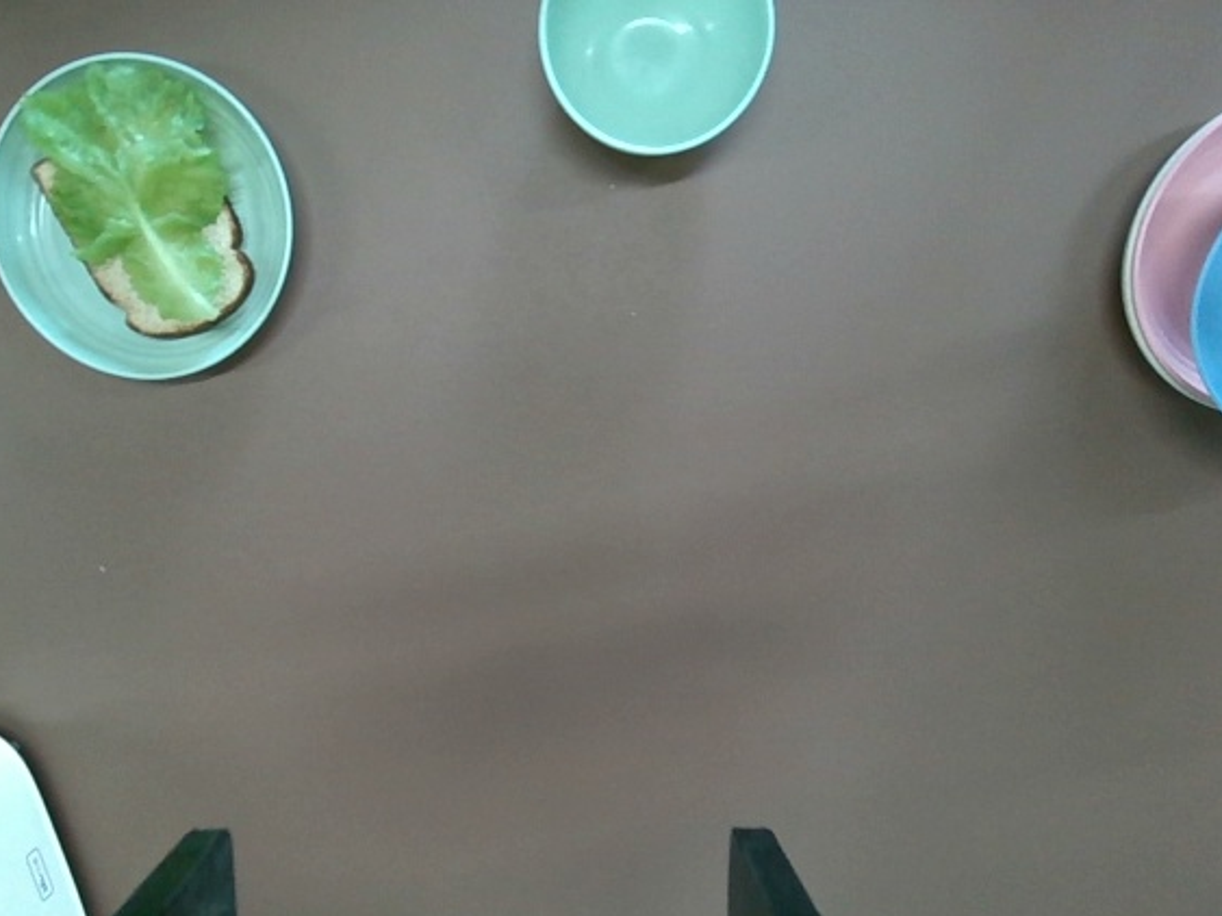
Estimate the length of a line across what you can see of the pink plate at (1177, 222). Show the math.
Physical span: about 14.0 cm
Opposite edges: (1166, 381), (1178, 151)
Apparent span = sqrt((1178 - 1166)^2 + (381 - 151)^2) = 230 px
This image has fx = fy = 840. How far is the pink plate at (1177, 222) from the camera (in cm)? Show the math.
Distance = focal length * physical span / apparent span = 840 * 14.0 / 230 = 51.1 cm
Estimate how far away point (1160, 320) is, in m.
0.536
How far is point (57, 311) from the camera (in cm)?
56.4
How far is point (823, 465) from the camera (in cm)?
57.4
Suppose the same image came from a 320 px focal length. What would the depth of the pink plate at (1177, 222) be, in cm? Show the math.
Distance = focal length * physical span / apparent span = 320 * 14.0 / 230 = 19.5 cm
